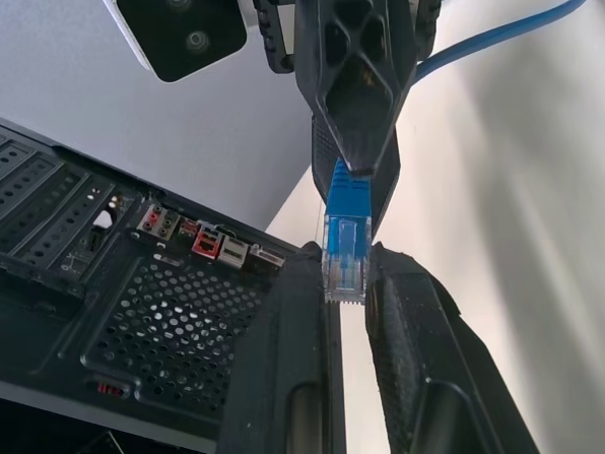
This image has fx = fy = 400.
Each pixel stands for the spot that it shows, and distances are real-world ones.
Query: How far is the point at 265,9 located from the point at 493,250?
Result: Around 16.5 centimeters.
Query: Which is closest to the camera between the point at 265,9 and the point at 569,373?
Result: The point at 265,9.
Query: Along the viewing direction, how far away is the point at 493,250?
Result: Around 21.2 centimeters.
Query: The point at 381,307 is how far from the camera?
Result: Around 7.8 centimeters.
Query: In terms of distance from the camera, does the point at 55,8 exceed the point at 390,27?
Result: Yep.
Query: Camera-to-point at 385,404 range?
Result: Around 7.5 centimeters.
Query: Please give distance of the point at 390,27 from the point at 569,373.
Result: Around 14.6 centimeters.
